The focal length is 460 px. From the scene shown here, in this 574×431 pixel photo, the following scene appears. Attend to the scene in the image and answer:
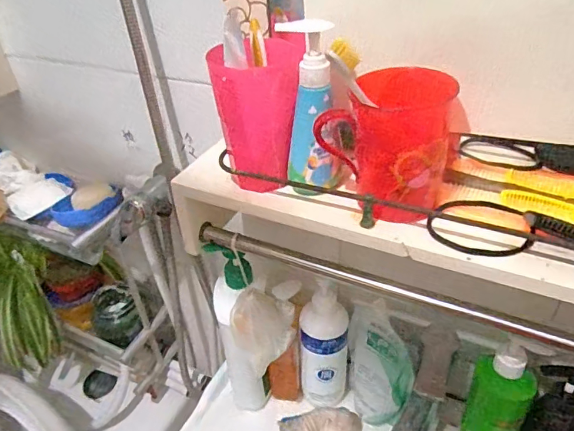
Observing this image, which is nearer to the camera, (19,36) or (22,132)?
(19,36)

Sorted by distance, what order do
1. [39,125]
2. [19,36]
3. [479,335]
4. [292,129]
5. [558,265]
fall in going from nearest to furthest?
1. [558,265]
2. [292,129]
3. [479,335]
4. [19,36]
5. [39,125]

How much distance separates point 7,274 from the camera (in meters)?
0.80

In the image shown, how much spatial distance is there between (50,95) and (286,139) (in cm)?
53.7

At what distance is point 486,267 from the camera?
36.4 centimetres

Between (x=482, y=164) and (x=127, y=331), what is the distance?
0.66 m

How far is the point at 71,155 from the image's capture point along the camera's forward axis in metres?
0.85

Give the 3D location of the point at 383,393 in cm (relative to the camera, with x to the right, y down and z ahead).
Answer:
(12.9, 23.9, 61.8)

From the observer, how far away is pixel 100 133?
2.813 feet

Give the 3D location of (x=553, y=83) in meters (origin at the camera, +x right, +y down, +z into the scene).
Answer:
(0.218, -0.107, 0.375)

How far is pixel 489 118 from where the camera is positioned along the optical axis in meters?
0.40

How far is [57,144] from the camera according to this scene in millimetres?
831

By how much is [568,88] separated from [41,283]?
0.87 m

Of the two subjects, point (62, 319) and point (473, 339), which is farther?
point (62, 319)

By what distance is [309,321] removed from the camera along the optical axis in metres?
0.59

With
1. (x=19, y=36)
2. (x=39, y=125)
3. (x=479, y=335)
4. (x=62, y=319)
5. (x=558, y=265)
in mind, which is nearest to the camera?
(x=558, y=265)

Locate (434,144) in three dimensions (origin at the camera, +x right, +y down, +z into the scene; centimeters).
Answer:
(11.8, -5.7, 36.8)

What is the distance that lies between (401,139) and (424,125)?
0.02 metres

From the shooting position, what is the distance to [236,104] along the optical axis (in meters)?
0.40

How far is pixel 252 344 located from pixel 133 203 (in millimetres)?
249

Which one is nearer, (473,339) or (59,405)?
(473,339)

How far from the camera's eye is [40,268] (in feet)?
2.80

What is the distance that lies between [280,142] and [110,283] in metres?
0.61
